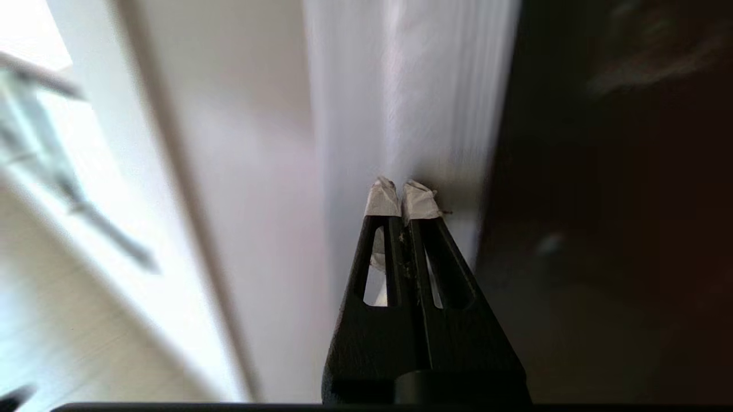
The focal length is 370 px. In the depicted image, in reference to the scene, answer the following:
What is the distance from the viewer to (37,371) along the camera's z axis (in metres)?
1.758

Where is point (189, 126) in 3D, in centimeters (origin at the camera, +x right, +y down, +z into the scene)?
(-30.9, -13.9, 63.2)

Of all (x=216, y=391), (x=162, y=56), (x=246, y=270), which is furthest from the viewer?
(x=216, y=391)

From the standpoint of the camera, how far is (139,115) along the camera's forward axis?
2.336 ft

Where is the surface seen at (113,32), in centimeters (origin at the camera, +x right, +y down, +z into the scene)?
(-43.2, -29.5, 61.7)

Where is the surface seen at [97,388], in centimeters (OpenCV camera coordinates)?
(-125.2, 83.7, 167.6)

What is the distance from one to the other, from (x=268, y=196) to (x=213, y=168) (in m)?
0.140

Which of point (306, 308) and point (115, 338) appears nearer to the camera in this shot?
point (306, 308)

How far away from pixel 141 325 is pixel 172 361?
32.0 cm

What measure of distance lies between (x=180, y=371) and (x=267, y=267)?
136.5 cm

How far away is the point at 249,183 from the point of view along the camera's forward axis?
605mm

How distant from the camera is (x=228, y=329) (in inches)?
42.62

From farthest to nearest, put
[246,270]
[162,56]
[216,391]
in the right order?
[216,391], [246,270], [162,56]

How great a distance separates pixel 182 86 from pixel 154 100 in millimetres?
118

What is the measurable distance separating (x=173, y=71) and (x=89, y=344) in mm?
1966

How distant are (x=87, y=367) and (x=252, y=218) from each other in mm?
1783

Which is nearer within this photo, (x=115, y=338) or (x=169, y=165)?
(x=169, y=165)

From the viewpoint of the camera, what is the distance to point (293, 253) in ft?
2.057

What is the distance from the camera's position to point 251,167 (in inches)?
22.83

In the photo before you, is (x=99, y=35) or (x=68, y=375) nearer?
(x=99, y=35)

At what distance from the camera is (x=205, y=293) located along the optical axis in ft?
3.202

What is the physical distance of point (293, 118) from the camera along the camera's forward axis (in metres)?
0.467

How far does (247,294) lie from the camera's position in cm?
84.8
